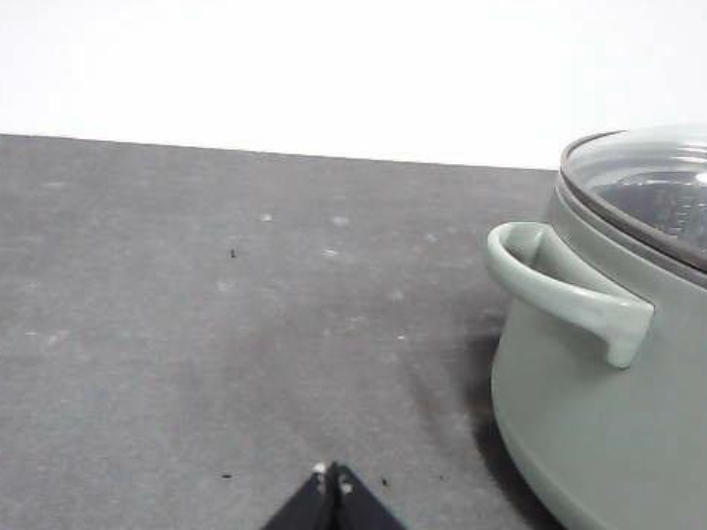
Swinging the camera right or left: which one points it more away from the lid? Left
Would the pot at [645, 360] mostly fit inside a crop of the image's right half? Yes
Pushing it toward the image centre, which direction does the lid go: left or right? Left
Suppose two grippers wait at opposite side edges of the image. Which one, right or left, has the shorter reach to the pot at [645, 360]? Right
